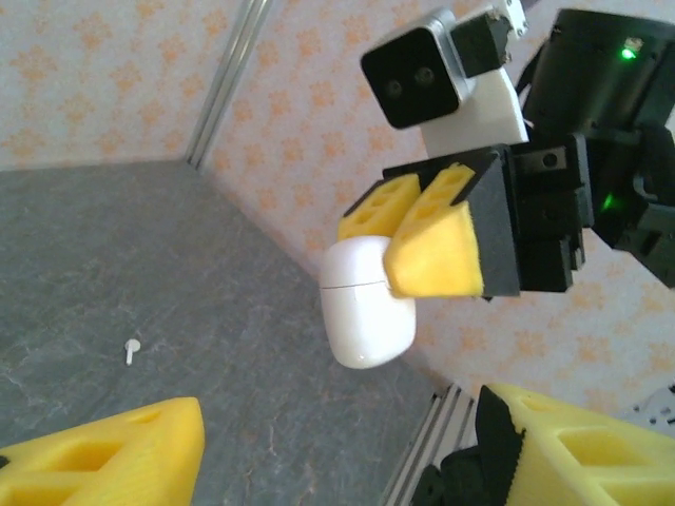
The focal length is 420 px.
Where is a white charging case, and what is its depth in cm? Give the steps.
Position in the image: (364, 306)
Edges: (351, 239), (382, 363)
Size in pixels = sqrt((382 - 351)^2 + (363 - 239)^2) = 128 px
Real size ≈ 4.3 cm
Distance = focal length * real size / size in pixels = 420 * 4.3 / 128 = 14.1 cm
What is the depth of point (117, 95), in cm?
69.5
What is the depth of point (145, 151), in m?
0.825
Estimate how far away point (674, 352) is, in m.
0.612
